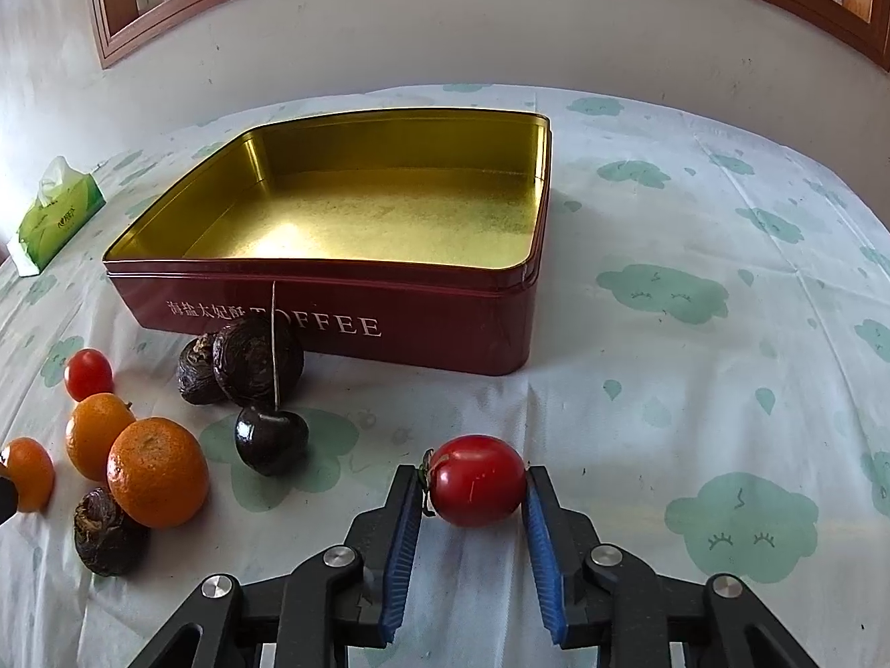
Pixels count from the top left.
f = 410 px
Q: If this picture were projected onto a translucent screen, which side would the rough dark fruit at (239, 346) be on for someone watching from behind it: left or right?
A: Right
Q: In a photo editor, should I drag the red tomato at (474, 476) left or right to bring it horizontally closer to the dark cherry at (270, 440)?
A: Left
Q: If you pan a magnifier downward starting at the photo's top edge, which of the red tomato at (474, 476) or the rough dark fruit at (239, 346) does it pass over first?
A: The rough dark fruit
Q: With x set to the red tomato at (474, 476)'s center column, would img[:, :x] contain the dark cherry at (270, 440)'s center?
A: Yes
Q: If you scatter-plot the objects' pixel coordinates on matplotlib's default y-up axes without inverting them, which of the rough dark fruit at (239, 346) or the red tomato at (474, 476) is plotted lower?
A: The rough dark fruit
